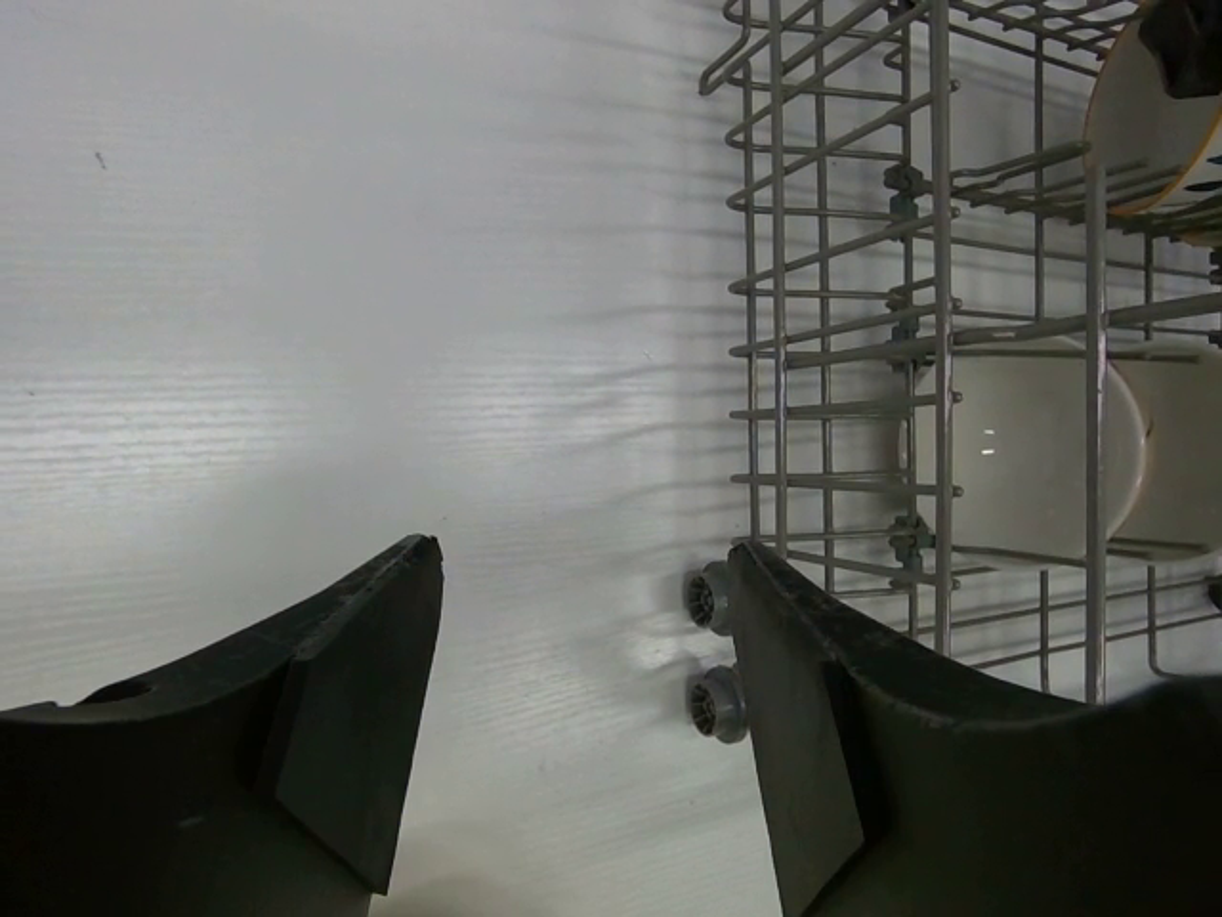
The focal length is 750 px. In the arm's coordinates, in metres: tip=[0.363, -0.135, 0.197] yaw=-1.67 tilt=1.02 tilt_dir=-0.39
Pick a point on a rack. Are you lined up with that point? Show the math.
Rack: pixel (821, 316)
Spot straight below the gripper: (417, 532)
Offset right in the image: about 0.201 m
Offset up in the image: about 0.109 m
Image right, in the arm's axes = (cos(yaw), sin(yaw)) = (cos(-1.67), sin(-1.67)) = (-0.099, -0.995)
Image up, in the arm's axes = (-sin(yaw), cos(yaw)) = (0.995, -0.099)
Move = offset right * image right + offset up * image up = 0.201 * (-0.099, -0.995) + 0.109 * (0.995, -0.099) = (0.089, -0.211) m
Goal = tip + move = (0.363, -0.135) + (0.089, -0.211) = (0.452, -0.346) m
Distance to move = sqrt(0.089^2 + (-0.211)^2) = 0.229 m
Lined up (within 0.02 m)? 0.229 >= 0.02, so no
